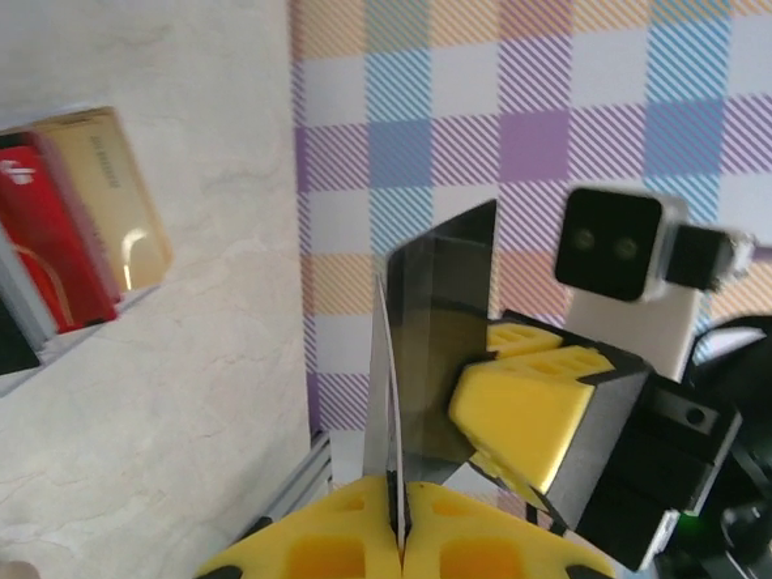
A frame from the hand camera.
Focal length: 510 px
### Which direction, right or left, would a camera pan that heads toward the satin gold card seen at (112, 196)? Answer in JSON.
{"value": "left"}

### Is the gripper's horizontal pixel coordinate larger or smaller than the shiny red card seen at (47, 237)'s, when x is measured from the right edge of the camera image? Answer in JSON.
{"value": "smaller"}

